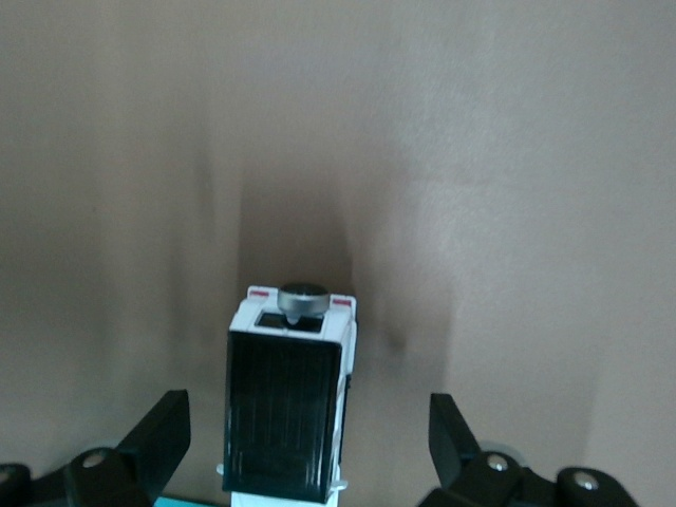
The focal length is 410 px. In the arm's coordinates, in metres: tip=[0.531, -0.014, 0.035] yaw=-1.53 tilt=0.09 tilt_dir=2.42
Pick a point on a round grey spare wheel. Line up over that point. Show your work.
Round grey spare wheel: pixel (304, 299)
Going straight down, the gripper lands at: (313, 403)
Gap right in the image ≈ -0.003 m
Gap up in the image ≈ 0.042 m
Image right, in the arm's axes = (cos(yaw), sin(yaw)) = (cos(-1.53), sin(-1.53)) = (0.041, -0.999)
Image up, in the arm's axes = (-sin(yaw), cos(yaw)) = (0.999, 0.041)
Move = gap right × image right + gap up × image up = -0.003 × (0.041, -0.999) + 0.042 × (0.999, 0.041) = (0.042, 0.005) m
New position = tip + move = (0.531, -0.014) + (0.042, 0.005) = (0.573, -0.009) m
Distance to move = √(0.042² + 0.005²) = 0.042 m
Already lined up (within 0.02 m)? 0.042 ≥ 0.02, so no
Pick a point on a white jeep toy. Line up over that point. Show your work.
White jeep toy: pixel (288, 407)
Going straight down, the gripper lands at: (313, 403)
Gap right in the image ≈ -0.008 m
Gap up in the image ≈ 0.003 m
Image right, in the arm's axes = (cos(yaw), sin(yaw)) = (cos(-1.53), sin(-1.53)) = (0.041, -0.999)
Image up, in the arm's axes = (-sin(yaw), cos(yaw)) = (0.999, 0.041)
Move = gap right × image right + gap up × image up = -0.008 × (0.041, -0.999) + 0.003 × (0.999, 0.041) = (0.003, 0.008) m
New position = tip + move = (0.531, -0.014) + (0.003, 0.008) = (0.534, -0.006) m
Distance to move = √(0.003² + 0.008²) = 0.009 m
Already lined up (within 0.02 m)? 0.009 < 0.02, so yes
